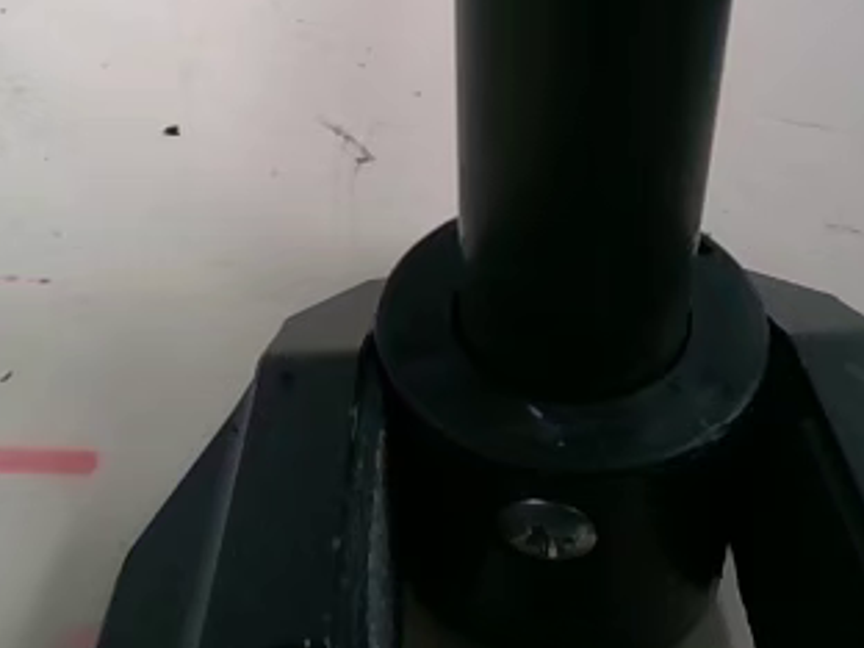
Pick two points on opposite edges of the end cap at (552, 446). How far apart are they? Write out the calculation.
True size ≈ 2.3 cm
Edge pixels: (392, 435), (729, 460)
Size in the image = √((729 − 392)² + (460 − 435)²) = 338 px
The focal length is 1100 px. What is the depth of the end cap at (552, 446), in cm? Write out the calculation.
Depth = focal length × true size ÷ size in the image = 1100 × 2.3 ÷ 338 = 7.5 cm
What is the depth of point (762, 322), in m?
0.075
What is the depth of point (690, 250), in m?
0.072
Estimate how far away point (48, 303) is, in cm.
11.6
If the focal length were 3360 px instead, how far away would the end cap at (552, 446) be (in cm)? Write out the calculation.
Depth = focal length × true size ÷ size in the image = 3360 × 2.3 ÷ 338 = 22.9 cm
